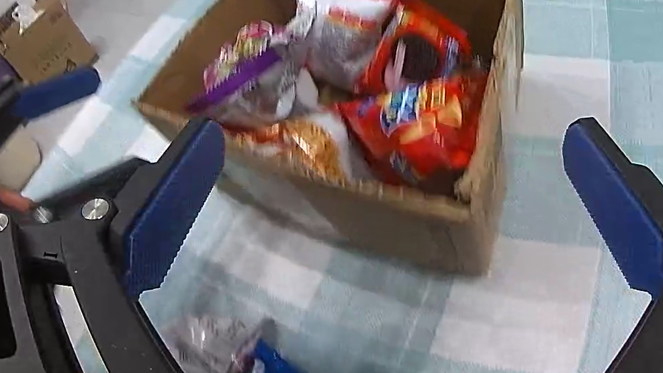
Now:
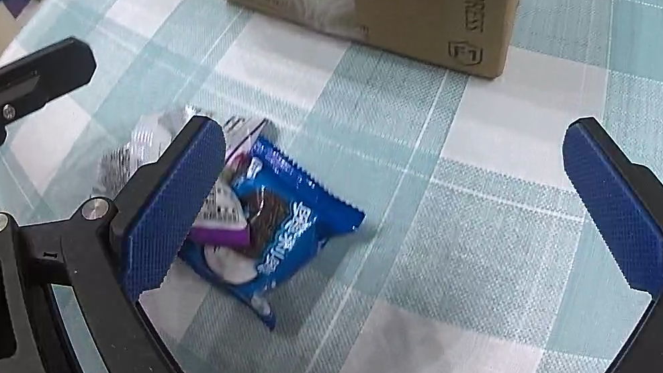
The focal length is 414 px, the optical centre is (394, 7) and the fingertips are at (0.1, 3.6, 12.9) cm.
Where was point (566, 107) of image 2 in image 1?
[556, 297]
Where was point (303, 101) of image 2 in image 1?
[298, 300]
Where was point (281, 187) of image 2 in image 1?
out of view
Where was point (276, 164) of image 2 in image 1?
[277, 368]
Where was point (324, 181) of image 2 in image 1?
out of view
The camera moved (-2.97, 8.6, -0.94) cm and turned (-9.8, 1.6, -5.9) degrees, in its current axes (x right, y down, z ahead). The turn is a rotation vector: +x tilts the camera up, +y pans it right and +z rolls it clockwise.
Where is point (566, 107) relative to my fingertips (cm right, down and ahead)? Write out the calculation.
Same point in image 1: (556, 297)
Lens distortion: too large to triangulate
Estimated depth: about 22.7 cm
Right of the camera: about 10.3 cm
Down from the camera: about 6.0 cm
Offset = (right, down, depth) - fingertips = (10.3, 6.0, 22.7) - (0.1, 3.6, 12.9) = (10.2, 2.4, 9.8) cm
Between the fingers? no
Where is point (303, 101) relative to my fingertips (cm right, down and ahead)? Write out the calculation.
Same point in image 1: (298, 300)
Lens distortion: too large to triangulate
Estimated depth: about 25.1 cm
Right of the camera: about -5.7 cm
Down from the camera: about 5.9 cm
Offset = (right, down, depth) - fingertips = (-5.7, 5.9, 25.1) - (0.1, 3.6, 12.9) = (-5.8, 2.3, 12.2) cm
Between the fingers? no
